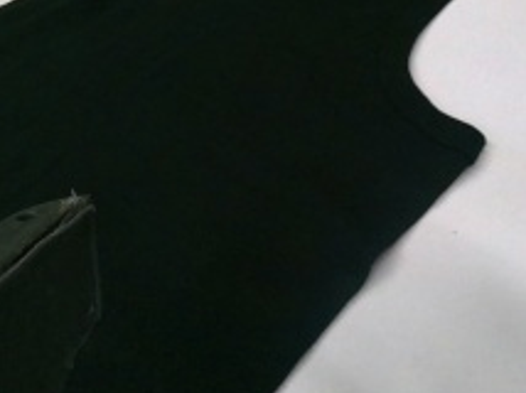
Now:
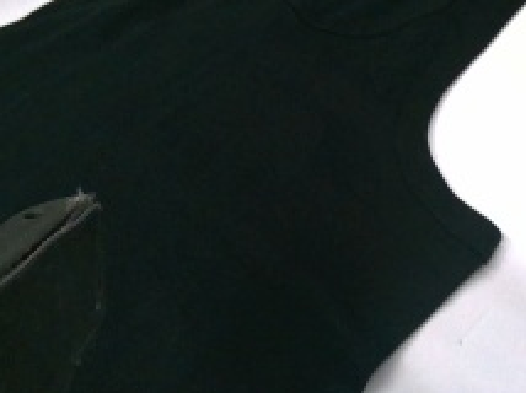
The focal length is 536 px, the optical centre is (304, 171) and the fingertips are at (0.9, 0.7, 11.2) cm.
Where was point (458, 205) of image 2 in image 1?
[443, 118]
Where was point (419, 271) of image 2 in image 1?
[411, 175]
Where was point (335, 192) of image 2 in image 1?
[326, 118]
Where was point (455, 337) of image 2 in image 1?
[451, 228]
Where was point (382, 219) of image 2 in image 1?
[372, 136]
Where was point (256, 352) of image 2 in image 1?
[261, 255]
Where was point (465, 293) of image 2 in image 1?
[457, 189]
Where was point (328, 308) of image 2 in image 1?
[327, 212]
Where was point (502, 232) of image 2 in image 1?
[486, 138]
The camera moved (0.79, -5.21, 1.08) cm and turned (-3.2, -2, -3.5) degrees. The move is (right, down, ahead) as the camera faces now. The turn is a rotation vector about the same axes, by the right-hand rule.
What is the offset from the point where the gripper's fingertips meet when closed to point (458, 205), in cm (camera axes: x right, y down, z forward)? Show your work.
Match in image 1: (443, 118)
Lens distortion: small
Corrected for the turn = (443, 118) rotated by (3.2, 2, 3.5) degrees = (468, 96)
Parallax in y = 96 - 205 = -109 px
Pixels from centre = 96 - 171 = -75 px
Depth = (focal length * move down - pixels from centre * move ahead) / parallax = (536 * (-5.21) - (-75) * 1.08) / (-109) = (-2792.56 - (-81)) / (-109) = -2711.56 / (-109) = 24.9 cm
Right of the camera = (x - centre x) * depth / focal length = (458 - 304) * 24.9 / 536 = 7.2 cm
Down from the camera = (y - centre y) * depth / focal length = (205 - 171) * 24.9 / 536 = 1.6 cm
From the fingertips = (right, down, depth) - fingertips = (7.2, 1.6, 24.9) - (0.9, 0.7, 11.2) = (6.3, 0.9, 13.7) cm
Between the fingers? no
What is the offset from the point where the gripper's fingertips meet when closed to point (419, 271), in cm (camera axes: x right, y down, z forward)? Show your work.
Match in image 1: (411, 175)
Lens distortion: small
Corrected for the turn = (411, 175) rotated by (3.2, 2, 3.5) degrees = (431, 152)
Parallax in y = 152 - 271 = -119 px
Pixels from centre = 152 - 171 = -19 px
Depth = (focal length * move down - pixels from centre * move ahead) / parallax = (536 * (-5.21) - (-19) * 1.08) / (-119) = (-2792.56 - (-20.52)) / (-119) = -2772.04 / (-119) = 23.3 cm
Right of the camera = (x - centre x) * depth / focal length = (419 - 304) * 23.3 / 536 = 5.0 cm
Down from the camera = (y - centre y) * depth / focal length = (271 - 171) * 23.3 / 536 = 4.3 cm
From the fingertips = (right, down, depth) - fingertips = (5.0, 4.3, 23.3) - (0.9, 0.7, 11.2) = (4.1, 3.6, 12.1) cm
Between the fingers? no
